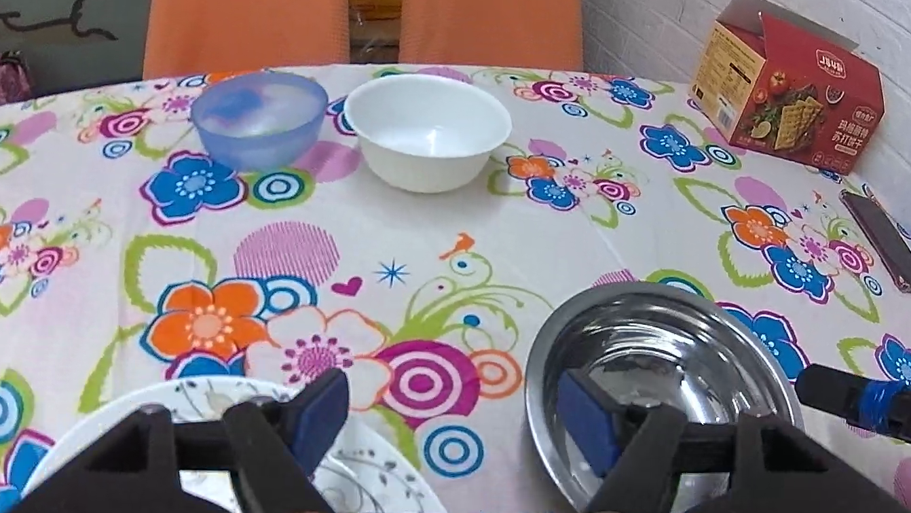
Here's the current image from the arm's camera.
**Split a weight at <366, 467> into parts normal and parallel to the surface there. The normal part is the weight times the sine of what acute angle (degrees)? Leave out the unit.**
37

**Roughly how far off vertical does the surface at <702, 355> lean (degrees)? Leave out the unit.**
36

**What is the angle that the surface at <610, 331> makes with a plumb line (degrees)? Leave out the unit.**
42

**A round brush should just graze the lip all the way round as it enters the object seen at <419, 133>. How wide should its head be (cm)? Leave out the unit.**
10

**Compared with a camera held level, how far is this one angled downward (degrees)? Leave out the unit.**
44

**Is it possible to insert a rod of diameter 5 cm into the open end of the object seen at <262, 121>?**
Yep

